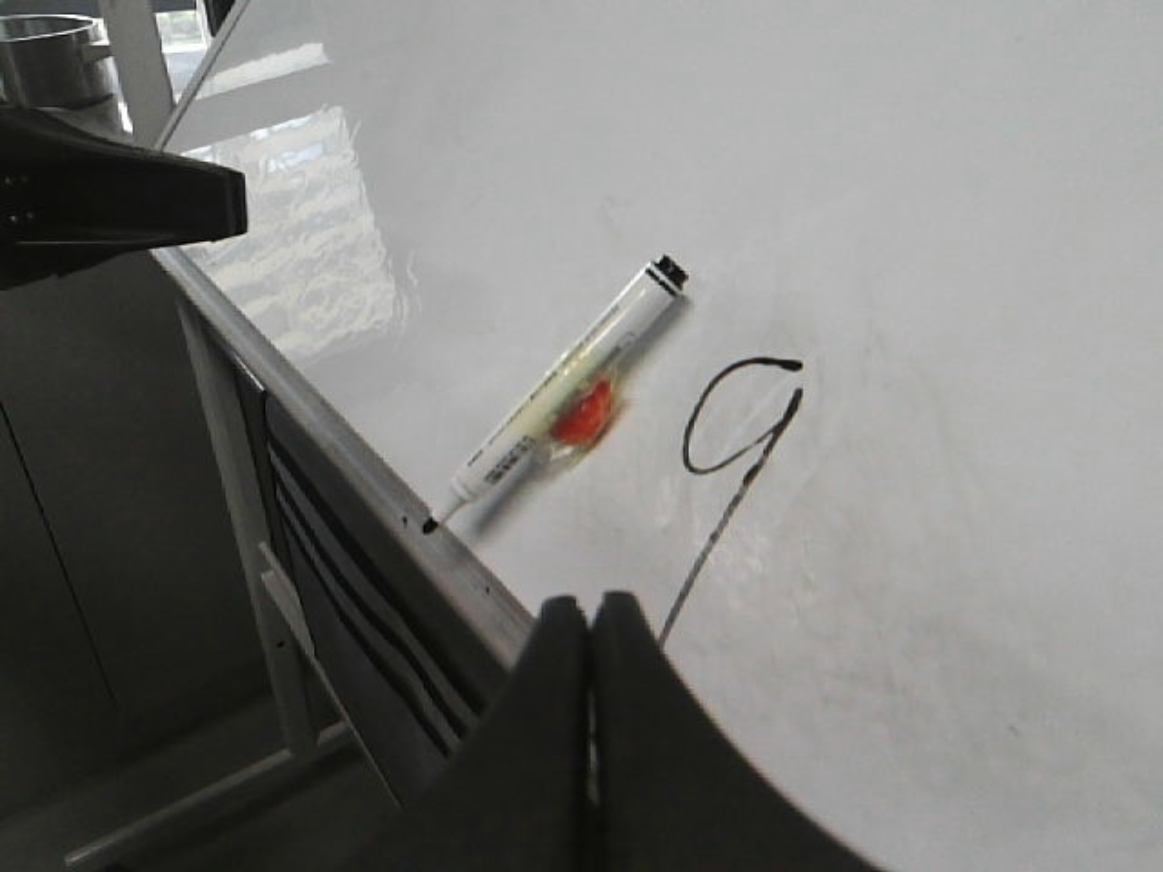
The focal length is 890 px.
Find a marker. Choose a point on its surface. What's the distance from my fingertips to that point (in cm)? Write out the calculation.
Where the fingertips would meet: pixel (593, 658), depth ≈ 11.7 cm
Marker: pixel (660, 280), depth ≈ 31.2 cm
Forward = object depth - fingertip depth = 31.2 - 11.7 = 19.5 cm
Right of the fingertips ≈ 2.5 cm
Down from the fingertips ≈ -8.0 cm
Straight-line distance = √(forward² + right² + down²) = √(19.5² + 2.5² + (-8.0)²) = 21.2 cm
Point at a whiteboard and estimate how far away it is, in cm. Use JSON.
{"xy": [905, 195], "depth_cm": 28.7}
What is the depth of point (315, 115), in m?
0.576
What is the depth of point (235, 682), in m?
1.298
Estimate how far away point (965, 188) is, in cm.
27.5
